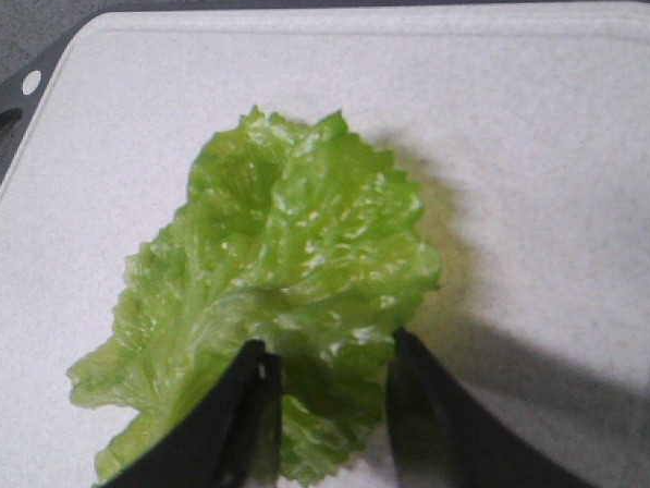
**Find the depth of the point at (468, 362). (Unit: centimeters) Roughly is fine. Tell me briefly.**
About 13 centimetres.

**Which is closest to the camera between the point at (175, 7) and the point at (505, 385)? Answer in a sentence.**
That would be the point at (505, 385).

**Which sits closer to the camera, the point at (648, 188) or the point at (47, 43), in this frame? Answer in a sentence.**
The point at (648, 188) sits closer.

